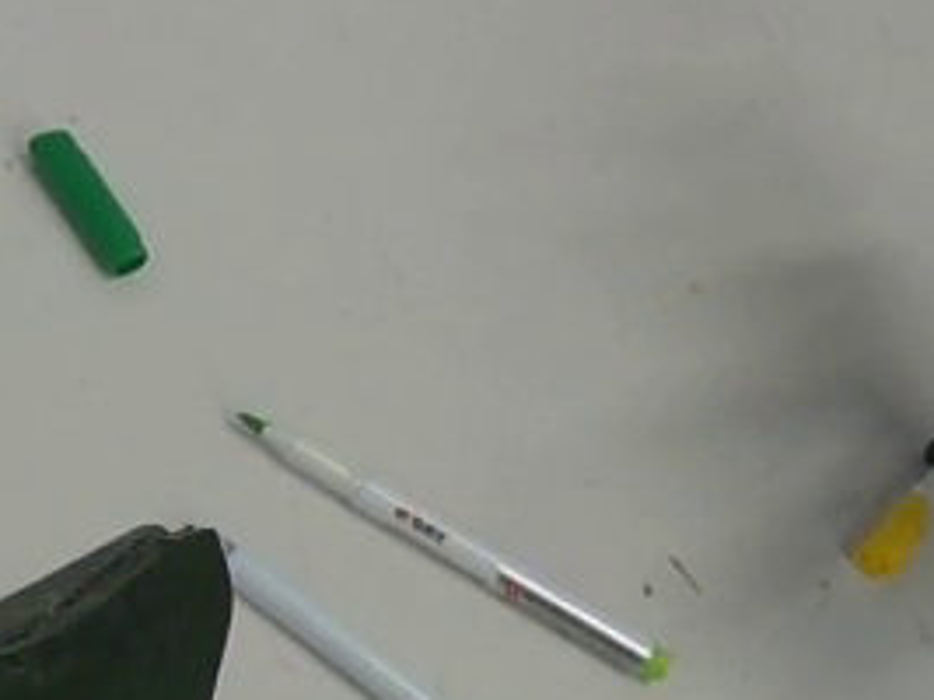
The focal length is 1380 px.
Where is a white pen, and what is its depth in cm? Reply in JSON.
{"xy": [592, 631], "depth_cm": 37.7}
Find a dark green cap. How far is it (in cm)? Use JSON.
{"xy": [71, 176], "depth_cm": 35.7}
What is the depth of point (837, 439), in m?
0.490
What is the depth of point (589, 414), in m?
0.427
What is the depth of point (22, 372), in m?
0.330
